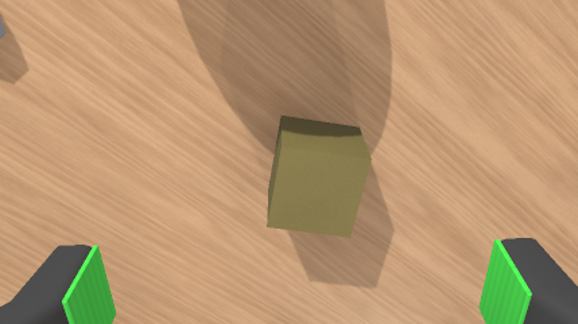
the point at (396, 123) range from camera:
0.161 metres
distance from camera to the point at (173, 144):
0.164 metres
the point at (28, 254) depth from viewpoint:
0.183 metres
